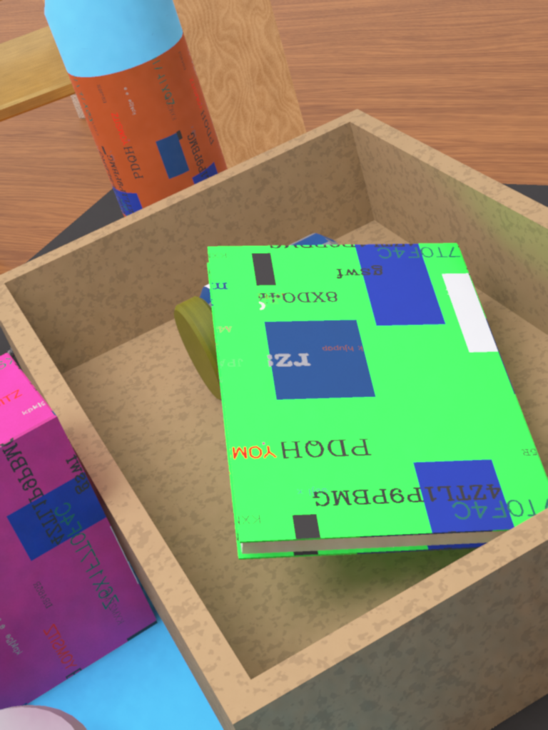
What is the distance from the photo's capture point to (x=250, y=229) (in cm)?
71.6

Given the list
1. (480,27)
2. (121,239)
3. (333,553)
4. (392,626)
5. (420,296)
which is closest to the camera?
(392,626)

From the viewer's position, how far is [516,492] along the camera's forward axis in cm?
47.7

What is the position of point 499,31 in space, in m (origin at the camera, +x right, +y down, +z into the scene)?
(0.595, -0.882, 3.010)

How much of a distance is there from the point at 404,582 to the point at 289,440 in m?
0.08

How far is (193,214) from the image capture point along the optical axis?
69.4 centimetres

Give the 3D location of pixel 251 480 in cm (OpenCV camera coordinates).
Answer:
(-0.9, 4.8, 47.3)

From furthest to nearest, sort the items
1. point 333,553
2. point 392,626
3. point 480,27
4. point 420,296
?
point 480,27 > point 420,296 > point 333,553 > point 392,626

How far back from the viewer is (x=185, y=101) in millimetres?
702

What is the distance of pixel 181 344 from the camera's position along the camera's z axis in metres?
0.69

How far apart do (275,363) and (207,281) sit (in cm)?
20.2

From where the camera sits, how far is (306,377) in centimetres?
52.2

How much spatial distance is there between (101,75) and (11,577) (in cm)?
33.6

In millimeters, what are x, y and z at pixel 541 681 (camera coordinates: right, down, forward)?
(100, 118, 426)

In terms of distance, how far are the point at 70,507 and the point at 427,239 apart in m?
0.31

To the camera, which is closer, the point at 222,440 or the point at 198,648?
the point at 198,648

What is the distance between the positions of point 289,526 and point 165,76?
1.115ft

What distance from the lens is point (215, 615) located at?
0.51 metres

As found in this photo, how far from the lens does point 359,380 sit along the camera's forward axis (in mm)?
523

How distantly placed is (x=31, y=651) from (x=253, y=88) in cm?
189.3

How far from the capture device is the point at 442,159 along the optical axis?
2.095 ft

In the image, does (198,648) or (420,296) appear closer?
(198,648)

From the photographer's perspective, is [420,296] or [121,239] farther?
[121,239]
